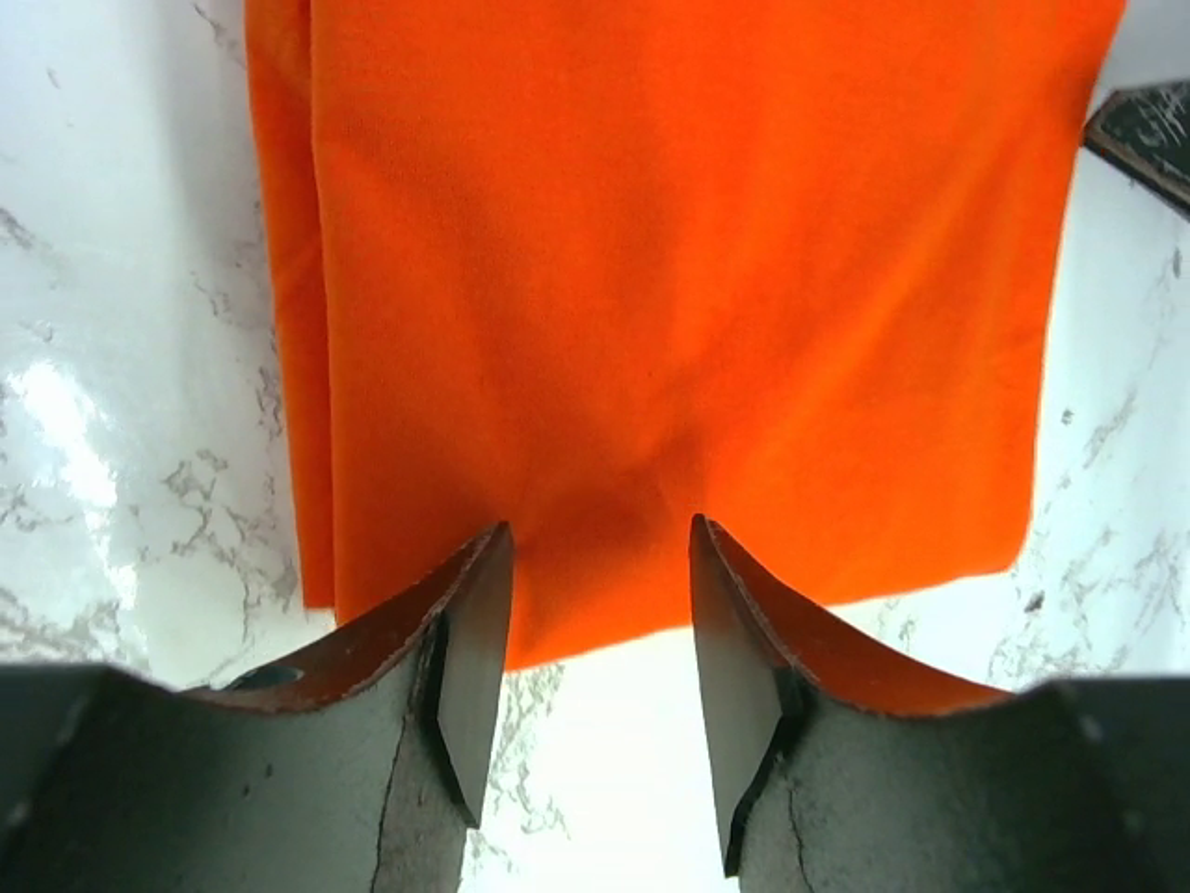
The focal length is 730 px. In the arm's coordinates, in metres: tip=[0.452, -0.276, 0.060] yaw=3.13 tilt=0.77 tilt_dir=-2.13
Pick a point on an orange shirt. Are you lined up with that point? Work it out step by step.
Orange shirt: pixel (625, 268)
Going straight down, the gripper lands at: (565, 516)
Gap right in the image ~ 0.015 m
Gap up in the image ~ 0.053 m
Image right, in the arm's axes = (cos(yaw), sin(yaw)) = (cos(3.13), sin(3.13)) = (-1.000, 0.012)
Image up, in the arm's axes = (-sin(yaw), cos(yaw)) = (-0.012, -1.000)
Move = gap right * image right + gap up * image up = 0.015 * (-1.000, 0.012) + 0.053 * (-0.012, -1.000) = (-0.016, -0.053) m
Target = tip + move = (0.452, -0.276) + (-0.016, -0.053) = (0.436, -0.329) m
Length of the move = sqrt((-0.016)**2 + (-0.053)**2) = 0.055 m
Lined up (within 0.02 m)? 0.055 >= 0.02, so no
